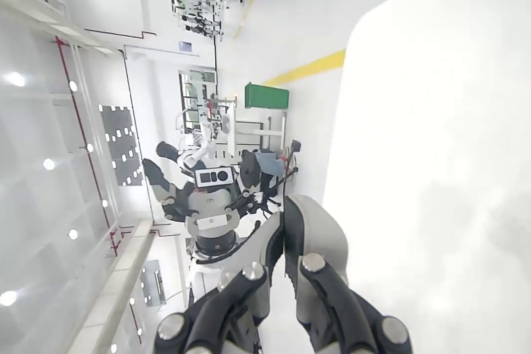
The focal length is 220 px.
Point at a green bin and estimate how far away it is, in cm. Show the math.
Position in the image: (257, 95)
Edge pixels: (244, 95), (288, 96)
Apparent span = √((288 − 244)² + (96 − 95)²) = 44 px
Physical span ≈ 48.9 cm
Depth = focal length × physical span / apparent span = 220 × 48.9 / 44 = 244.5 cm
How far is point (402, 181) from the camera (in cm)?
31.9
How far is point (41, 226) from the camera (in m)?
4.09
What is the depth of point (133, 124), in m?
5.90
